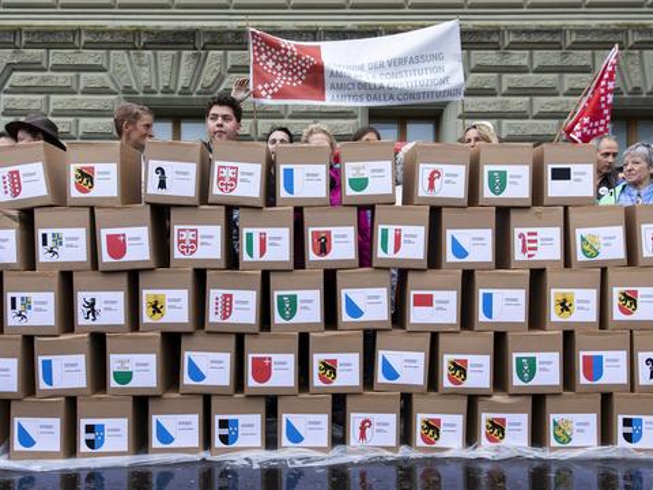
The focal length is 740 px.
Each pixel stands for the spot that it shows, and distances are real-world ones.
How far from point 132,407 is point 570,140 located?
3.57 meters

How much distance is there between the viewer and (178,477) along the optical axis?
11.3 ft

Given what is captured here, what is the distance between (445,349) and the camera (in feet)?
12.2

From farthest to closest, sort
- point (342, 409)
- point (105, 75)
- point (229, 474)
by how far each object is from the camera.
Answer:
point (105, 75), point (342, 409), point (229, 474)

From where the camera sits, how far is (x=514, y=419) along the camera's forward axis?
376 cm

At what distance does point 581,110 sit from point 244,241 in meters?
2.85

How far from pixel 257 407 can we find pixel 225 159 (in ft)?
4.12

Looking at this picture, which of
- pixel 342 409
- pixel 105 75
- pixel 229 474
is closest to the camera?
pixel 229 474

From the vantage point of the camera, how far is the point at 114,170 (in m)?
3.60

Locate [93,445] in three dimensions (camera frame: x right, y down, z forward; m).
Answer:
(-1.16, 1.00, 3.64)

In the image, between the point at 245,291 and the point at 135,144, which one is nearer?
the point at 245,291

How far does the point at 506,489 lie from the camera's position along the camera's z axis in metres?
3.34

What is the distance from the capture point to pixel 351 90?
4233mm

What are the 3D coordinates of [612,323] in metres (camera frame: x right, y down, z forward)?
(1.43, 0.39, 3.73)

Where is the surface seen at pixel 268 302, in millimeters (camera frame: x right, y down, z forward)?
(-300, 299, 3799)

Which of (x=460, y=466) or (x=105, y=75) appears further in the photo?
(x=105, y=75)

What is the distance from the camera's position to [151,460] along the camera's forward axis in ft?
11.9

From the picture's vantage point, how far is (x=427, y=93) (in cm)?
422

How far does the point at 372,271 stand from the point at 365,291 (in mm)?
108

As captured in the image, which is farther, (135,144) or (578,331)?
(135,144)

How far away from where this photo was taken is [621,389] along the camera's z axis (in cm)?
374

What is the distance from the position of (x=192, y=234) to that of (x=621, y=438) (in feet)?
7.81

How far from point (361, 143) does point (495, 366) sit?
1354 mm
